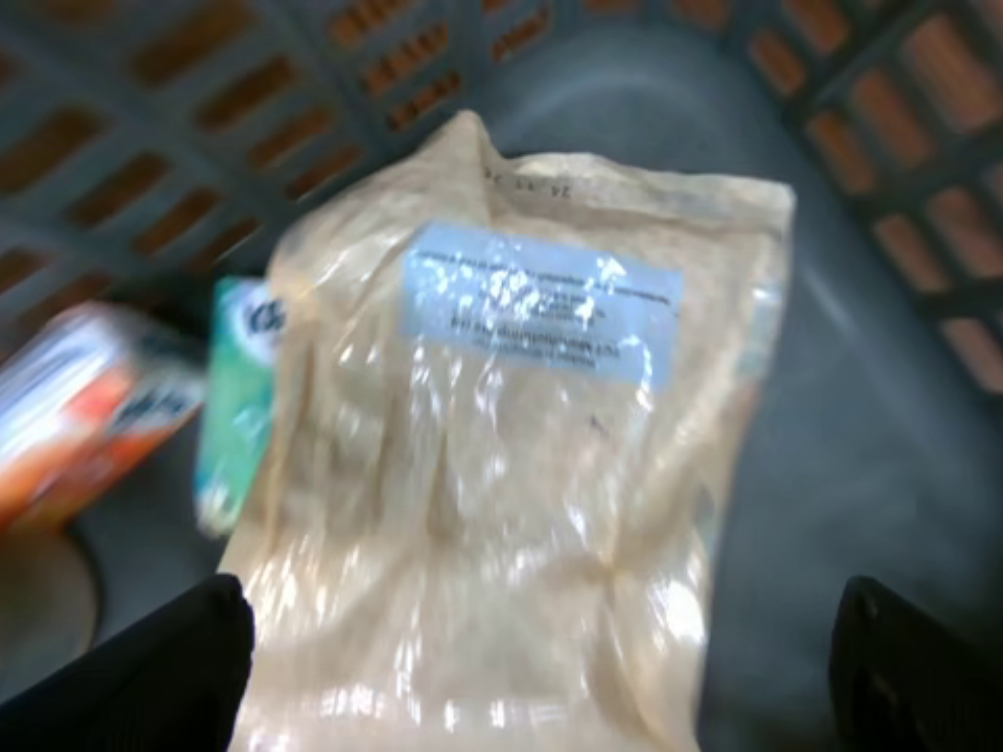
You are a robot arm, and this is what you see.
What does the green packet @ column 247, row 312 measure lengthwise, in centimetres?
about 7.3 centimetres
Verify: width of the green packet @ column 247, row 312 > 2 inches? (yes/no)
no
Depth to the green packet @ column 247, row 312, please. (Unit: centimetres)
about 19.0 centimetres
